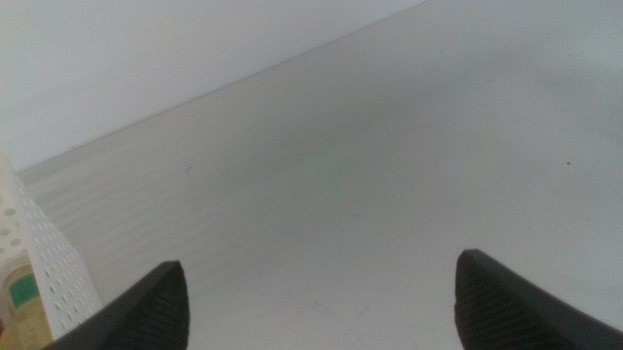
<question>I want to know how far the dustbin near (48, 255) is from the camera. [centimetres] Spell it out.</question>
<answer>thirty-three centimetres</answer>
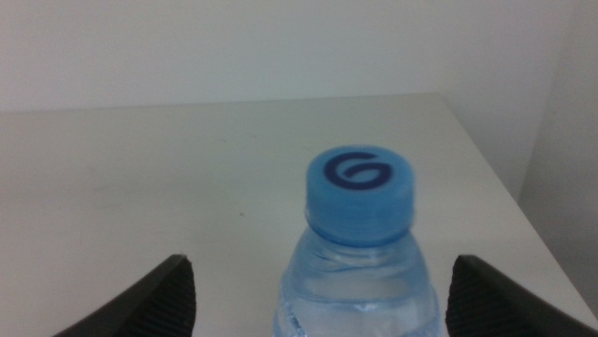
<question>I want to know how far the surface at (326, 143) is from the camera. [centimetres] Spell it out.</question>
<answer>forty-five centimetres</answer>
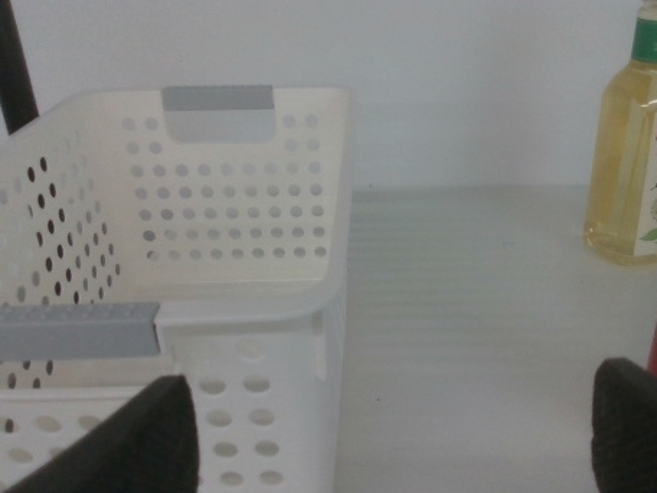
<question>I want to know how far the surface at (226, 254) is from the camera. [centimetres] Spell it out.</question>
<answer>forty-eight centimetres</answer>
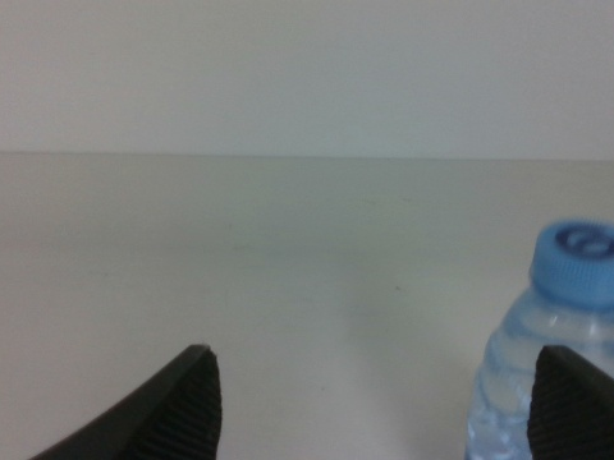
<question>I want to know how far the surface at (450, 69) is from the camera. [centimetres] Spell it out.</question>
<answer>fifty-four centimetres</answer>
